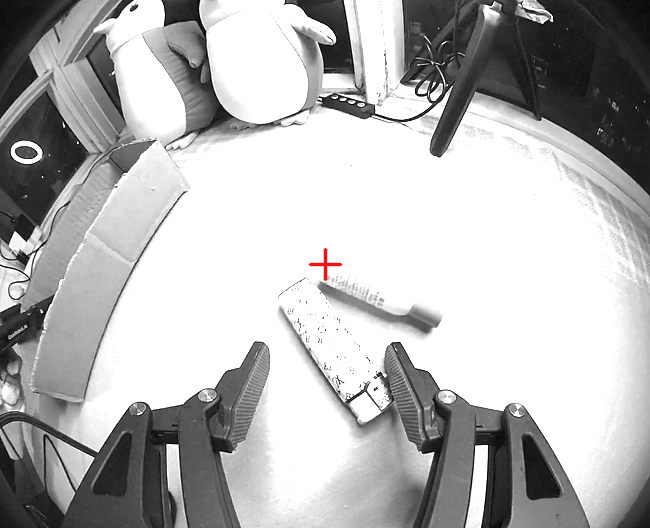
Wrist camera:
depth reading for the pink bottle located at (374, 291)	4.8 inches
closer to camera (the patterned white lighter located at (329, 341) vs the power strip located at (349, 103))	the patterned white lighter
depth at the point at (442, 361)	4.6 inches
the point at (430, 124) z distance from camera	8.2 inches
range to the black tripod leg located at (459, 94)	5.4 inches
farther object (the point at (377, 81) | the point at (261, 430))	the point at (377, 81)
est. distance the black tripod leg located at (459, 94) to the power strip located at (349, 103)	5.2 inches
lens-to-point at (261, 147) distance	8.9 inches
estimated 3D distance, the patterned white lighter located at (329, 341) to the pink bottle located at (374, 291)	1.3 inches
